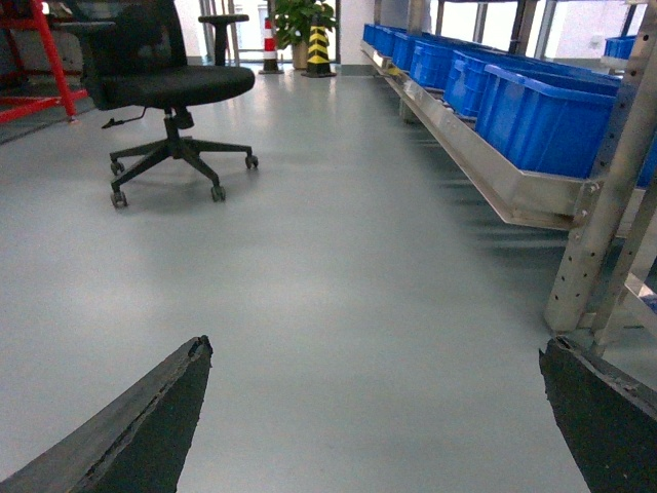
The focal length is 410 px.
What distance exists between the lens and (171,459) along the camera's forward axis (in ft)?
0.28

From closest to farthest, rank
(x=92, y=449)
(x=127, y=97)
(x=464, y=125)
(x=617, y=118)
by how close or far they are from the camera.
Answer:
(x=92, y=449) < (x=617, y=118) < (x=464, y=125) < (x=127, y=97)

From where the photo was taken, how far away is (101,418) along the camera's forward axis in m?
0.07

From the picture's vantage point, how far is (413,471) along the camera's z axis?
0.66 metres

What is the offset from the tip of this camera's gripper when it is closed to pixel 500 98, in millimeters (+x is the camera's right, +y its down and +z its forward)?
(368, -388, 841)

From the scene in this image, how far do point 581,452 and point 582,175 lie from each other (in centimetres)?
88.9

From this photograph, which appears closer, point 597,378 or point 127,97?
point 597,378

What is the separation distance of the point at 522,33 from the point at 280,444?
8.178ft

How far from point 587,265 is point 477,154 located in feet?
1.14

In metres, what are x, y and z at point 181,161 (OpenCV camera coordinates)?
(-0.749, -0.452, 1.958)

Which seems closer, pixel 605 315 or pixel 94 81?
pixel 605 315

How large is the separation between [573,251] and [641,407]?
2.850ft

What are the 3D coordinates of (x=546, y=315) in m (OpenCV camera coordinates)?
(0.484, 0.139, 0.945)

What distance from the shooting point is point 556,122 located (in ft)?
2.53

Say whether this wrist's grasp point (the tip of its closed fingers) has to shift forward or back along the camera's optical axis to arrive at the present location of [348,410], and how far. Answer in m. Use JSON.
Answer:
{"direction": "forward", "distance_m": 0.659}

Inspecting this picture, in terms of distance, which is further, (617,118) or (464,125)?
(464,125)

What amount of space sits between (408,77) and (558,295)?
4.039 feet

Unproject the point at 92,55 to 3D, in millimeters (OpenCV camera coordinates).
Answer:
(-787, -645, 1307)

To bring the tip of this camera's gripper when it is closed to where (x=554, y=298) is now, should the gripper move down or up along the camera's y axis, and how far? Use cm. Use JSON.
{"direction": "down", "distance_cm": 7.2}

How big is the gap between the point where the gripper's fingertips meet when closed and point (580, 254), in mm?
851

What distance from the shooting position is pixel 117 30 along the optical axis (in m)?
1.48

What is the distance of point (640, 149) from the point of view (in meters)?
0.69

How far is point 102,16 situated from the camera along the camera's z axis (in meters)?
1.42

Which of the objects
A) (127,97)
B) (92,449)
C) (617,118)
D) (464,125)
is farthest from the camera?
(127,97)

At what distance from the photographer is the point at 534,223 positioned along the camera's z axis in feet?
2.79

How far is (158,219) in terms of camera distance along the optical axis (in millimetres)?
1435
